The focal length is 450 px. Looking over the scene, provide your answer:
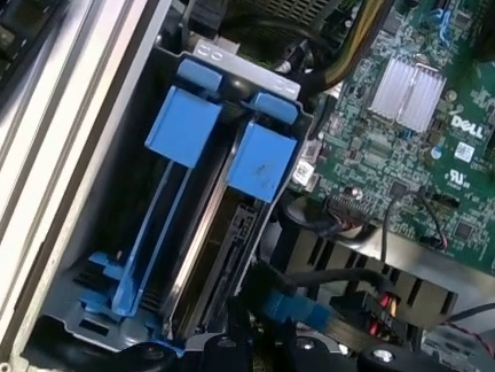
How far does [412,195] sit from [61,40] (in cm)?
27.9

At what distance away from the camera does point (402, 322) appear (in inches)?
10.08

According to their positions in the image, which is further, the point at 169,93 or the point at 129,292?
the point at 129,292

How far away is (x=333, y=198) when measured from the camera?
323 millimetres

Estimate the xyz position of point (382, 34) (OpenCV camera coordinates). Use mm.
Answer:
(97, -109, 326)

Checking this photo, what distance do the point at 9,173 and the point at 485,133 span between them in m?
0.350

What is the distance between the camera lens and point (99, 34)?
321 mm

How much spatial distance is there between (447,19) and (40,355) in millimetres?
320

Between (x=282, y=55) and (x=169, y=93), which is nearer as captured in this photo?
(x=169, y=93)

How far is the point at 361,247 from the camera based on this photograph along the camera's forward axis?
0.339m

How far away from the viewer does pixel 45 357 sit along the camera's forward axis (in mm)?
161

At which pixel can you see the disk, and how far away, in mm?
[216, 271], 184 mm

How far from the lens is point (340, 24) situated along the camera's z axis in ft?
1.044

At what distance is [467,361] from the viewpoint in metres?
0.309

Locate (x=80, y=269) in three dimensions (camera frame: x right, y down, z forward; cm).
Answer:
(-8.3, 4.1, 22.0)

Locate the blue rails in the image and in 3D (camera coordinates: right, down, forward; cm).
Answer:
(166, 179), at (-3.5, -0.3, 19.6)

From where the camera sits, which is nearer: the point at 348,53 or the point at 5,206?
the point at 348,53

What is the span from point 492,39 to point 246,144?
0.693ft

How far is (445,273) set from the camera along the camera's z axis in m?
0.353
